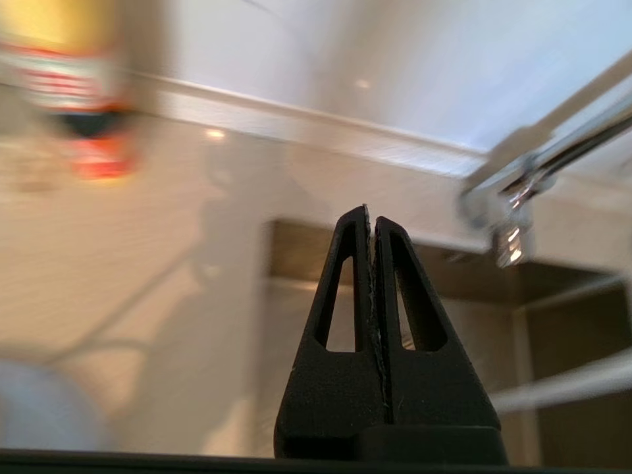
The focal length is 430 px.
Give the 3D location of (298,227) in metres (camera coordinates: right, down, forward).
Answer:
(-0.018, -0.010, 0.471)

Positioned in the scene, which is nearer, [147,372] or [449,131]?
[147,372]

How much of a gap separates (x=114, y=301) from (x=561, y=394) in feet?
2.113

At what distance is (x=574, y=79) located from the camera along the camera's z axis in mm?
384

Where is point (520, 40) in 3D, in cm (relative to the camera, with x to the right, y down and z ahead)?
(16.7, -16.0, 34.6)

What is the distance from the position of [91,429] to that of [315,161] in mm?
335

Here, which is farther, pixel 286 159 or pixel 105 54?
pixel 286 159

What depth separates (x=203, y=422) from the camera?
0.363 meters

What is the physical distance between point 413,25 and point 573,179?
340 mm

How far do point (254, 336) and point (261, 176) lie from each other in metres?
0.172

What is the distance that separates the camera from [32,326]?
1.138 feet

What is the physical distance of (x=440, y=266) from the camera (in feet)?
1.920

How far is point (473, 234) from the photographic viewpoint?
0.520 metres

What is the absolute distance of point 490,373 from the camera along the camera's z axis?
705 mm

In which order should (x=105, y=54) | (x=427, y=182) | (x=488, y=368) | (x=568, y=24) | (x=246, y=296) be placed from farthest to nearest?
(x=488, y=368) → (x=427, y=182) → (x=246, y=296) → (x=568, y=24) → (x=105, y=54)

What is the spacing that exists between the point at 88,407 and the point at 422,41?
0.400 metres

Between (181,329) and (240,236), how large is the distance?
0.107 metres

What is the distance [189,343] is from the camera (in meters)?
0.382

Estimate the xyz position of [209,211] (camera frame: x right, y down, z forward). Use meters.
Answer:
(-0.106, -0.025, 0.436)

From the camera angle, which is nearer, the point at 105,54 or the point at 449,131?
the point at 105,54

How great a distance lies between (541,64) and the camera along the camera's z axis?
36.9 cm

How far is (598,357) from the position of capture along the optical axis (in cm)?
60.0

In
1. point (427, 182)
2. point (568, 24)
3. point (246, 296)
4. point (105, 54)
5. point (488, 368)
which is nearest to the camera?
point (105, 54)
